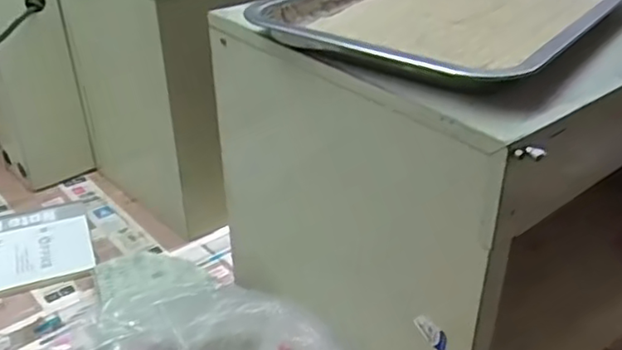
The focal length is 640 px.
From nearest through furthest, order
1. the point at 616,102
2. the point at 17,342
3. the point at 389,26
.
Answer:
the point at 389,26 < the point at 17,342 < the point at 616,102

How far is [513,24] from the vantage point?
0.489m

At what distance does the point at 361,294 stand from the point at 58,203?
1.273 ft

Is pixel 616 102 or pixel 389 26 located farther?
pixel 616 102

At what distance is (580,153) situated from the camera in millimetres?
751

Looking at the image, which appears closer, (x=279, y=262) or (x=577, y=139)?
(x=279, y=262)

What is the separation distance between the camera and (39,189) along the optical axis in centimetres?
80.6

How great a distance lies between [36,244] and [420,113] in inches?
19.90

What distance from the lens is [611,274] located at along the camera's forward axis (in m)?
0.624

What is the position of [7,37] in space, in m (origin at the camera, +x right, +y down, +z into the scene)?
(-0.329, -0.149, 0.722)

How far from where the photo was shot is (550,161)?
29.34 inches

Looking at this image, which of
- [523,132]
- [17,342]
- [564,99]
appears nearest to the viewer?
[523,132]

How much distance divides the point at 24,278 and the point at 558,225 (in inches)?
22.00

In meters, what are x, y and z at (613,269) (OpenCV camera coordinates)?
(0.308, 0.096, 0.627)

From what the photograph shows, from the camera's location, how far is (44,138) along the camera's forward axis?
789mm

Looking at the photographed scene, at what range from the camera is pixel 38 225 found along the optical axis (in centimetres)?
73.5

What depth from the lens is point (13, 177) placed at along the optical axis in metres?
0.837

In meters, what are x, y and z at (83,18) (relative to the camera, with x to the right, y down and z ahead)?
(-0.262, -0.181, 0.762)

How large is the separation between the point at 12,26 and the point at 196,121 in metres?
0.236

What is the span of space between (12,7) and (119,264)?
0.300m

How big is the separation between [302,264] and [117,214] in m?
0.260

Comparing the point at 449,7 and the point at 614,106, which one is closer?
the point at 449,7

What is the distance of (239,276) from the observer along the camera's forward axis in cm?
65.2
